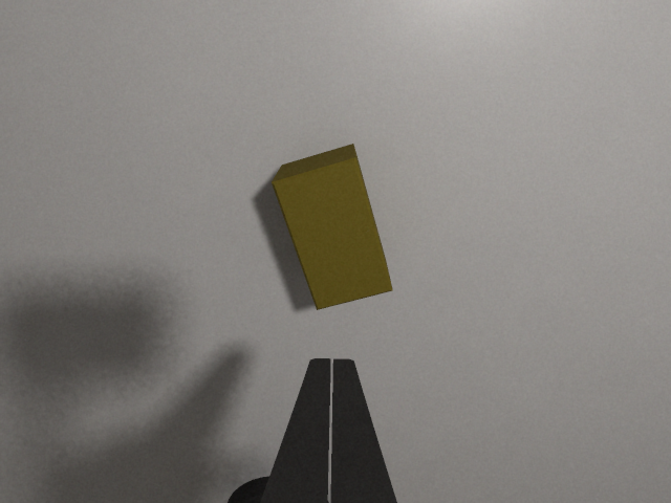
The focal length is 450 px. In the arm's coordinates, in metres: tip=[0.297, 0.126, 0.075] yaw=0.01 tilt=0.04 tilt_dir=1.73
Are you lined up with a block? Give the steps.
Block: at (332, 226)
Spot straight below the gripper: (335, 247)
Error right in the image ≈ -0.002 m
Error up in the image ≈ 0.011 m
Image right, in the arm's axes = (cos(yaw), sin(yaw)) = (cos(0.01), sin(0.01)) = (1.000, 0.010)
Image up, in the arm's axes = (-sin(yaw), cos(yaw)) = (-0.010, 1.000)
Move = error right × image right + error up × image up = -0.002 × (1.000, 0.010) + 0.011 × (-0.010, 1.000) = (-0.002, 0.011) m
Goal = tip + move = (0.297, 0.126) + (-0.002, 0.011) = (0.295, 0.137) m
Length of the move = √((-0.002)² + 0.011²) = 0.011 m
Lined up (within 0.02 m)? 0.011 < 0.02, so yes
